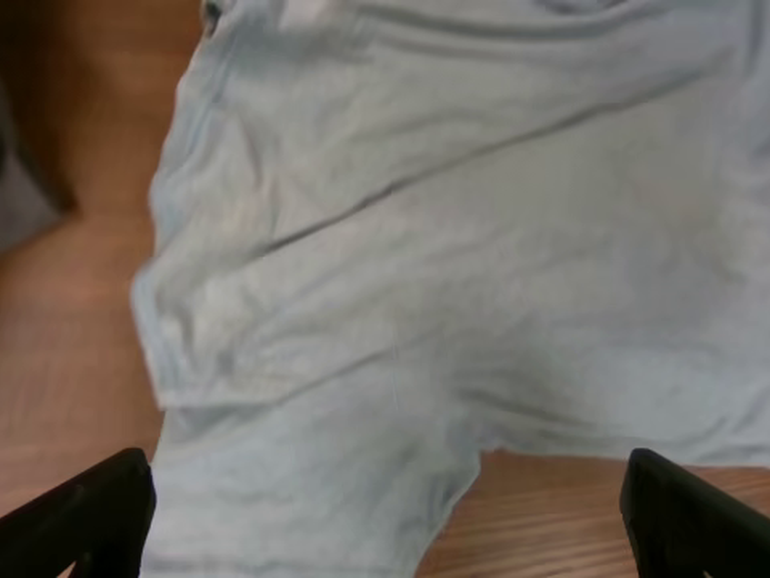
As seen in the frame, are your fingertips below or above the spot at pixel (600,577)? In the frame, the fingertips are above the spot at pixel (600,577).
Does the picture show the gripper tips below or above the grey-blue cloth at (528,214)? The gripper tips appear below the grey-blue cloth at (528,214) in the picture.
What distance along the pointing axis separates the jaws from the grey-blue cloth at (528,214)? The grey-blue cloth at (528,214): 27.2 centimetres.
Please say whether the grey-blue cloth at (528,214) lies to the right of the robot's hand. Yes
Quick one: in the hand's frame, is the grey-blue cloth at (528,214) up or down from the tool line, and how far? Go 3.7 centimetres down.
